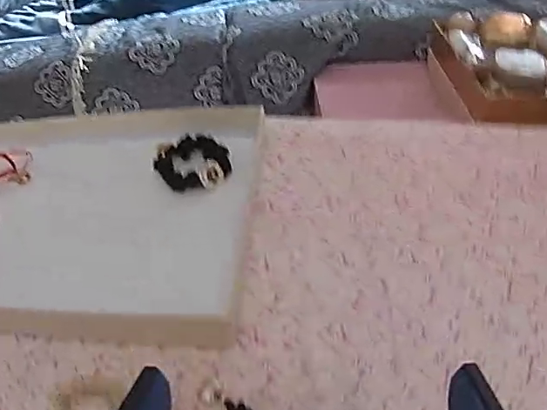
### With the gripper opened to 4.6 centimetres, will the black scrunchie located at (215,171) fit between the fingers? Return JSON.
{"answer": false}

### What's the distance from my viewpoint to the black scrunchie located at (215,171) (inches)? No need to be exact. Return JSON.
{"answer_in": 18}

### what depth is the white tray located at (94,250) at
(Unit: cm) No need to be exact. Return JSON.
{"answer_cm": 40}

